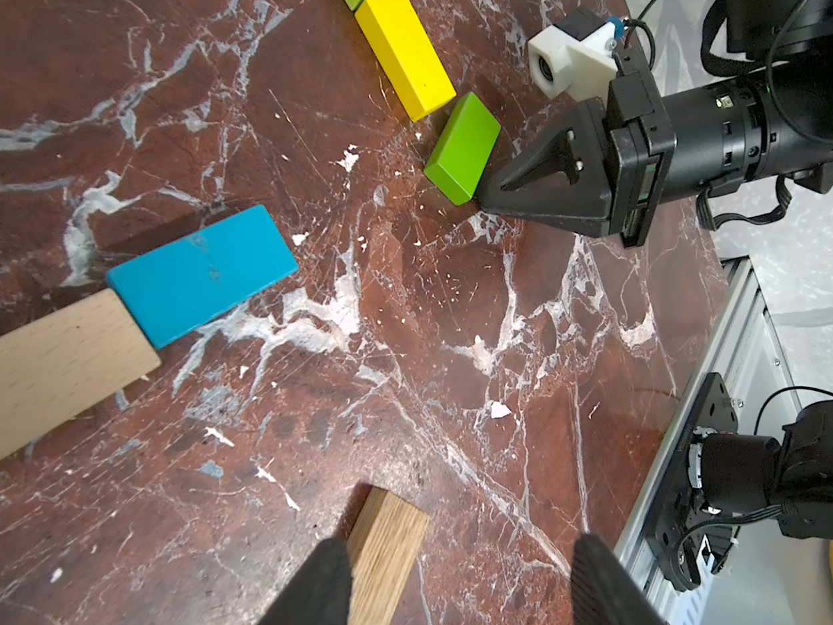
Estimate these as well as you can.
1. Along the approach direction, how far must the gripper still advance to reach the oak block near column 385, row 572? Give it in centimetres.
7 centimetres
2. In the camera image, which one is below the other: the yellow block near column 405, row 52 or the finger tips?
The finger tips
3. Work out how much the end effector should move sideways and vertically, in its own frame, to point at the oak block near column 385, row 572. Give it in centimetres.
Left: 3 centimetres, then down: 10 centimetres
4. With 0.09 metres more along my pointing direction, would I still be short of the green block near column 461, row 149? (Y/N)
Y
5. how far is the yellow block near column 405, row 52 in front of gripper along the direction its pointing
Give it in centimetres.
22 centimetres
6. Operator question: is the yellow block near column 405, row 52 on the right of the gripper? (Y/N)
N
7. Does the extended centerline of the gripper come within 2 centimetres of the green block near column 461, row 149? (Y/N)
N
